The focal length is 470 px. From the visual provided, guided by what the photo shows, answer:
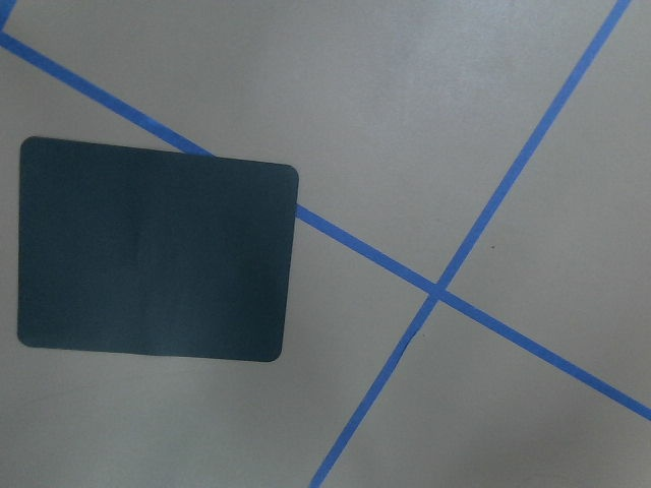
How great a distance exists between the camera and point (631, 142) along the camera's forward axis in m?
0.398

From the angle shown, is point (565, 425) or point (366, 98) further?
point (565, 425)

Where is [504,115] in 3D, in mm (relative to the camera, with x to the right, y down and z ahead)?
(145, -104, 383)

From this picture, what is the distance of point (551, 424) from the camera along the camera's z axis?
0.434 metres

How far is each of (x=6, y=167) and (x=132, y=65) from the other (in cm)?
12.2

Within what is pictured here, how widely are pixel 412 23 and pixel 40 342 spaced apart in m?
0.387

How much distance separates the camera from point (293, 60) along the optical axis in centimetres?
35.9

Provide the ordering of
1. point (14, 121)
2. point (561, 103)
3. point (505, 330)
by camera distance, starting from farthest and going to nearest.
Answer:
point (505, 330), point (561, 103), point (14, 121)

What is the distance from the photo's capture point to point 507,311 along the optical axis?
41.1cm

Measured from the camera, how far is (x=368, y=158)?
0.377m

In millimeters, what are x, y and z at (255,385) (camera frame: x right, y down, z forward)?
(-59, 122, 398)

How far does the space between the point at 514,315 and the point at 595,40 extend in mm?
238

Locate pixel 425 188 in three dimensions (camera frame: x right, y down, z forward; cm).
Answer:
(8.2, -4.4, 38.6)

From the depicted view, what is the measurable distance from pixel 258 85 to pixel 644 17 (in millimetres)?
320

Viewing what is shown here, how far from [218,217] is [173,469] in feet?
0.729

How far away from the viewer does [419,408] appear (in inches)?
16.42

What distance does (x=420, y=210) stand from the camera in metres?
0.389

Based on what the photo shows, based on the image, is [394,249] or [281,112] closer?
[281,112]

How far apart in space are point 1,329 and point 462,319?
377 millimetres

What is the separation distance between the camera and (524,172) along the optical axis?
39.3 centimetres

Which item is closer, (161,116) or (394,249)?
(161,116)

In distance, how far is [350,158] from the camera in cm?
37.6

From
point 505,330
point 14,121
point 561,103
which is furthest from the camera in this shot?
point 505,330
